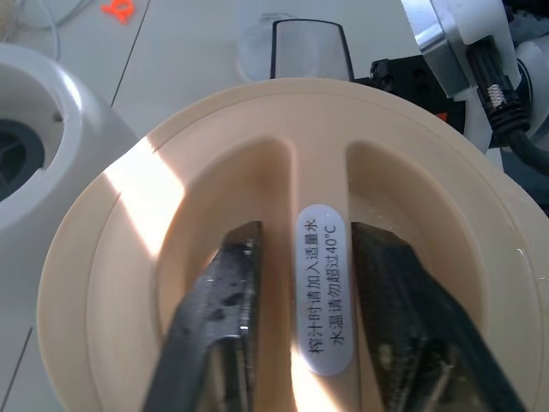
- viewer distance to the cream round lid at pixel (171, 258): 3.9 inches.
- viewer distance to the spot at (214, 289): 2.7 inches.
- viewer distance to the spot at (308, 91): 4.7 inches.
- viewer distance to the spot at (78, 333): 3.5 inches.
- viewer distance to the spot at (248, 31): 14.0 inches.
- viewer distance to the spot at (119, 223): 3.9 inches.
- point-to-point distance the cream round lid at pixel (171, 258)–the spot at (201, 204): 0.8 inches.
- closer to viewer the spot at (306, 257) vs the spot at (201, 204): The spot at (306, 257).
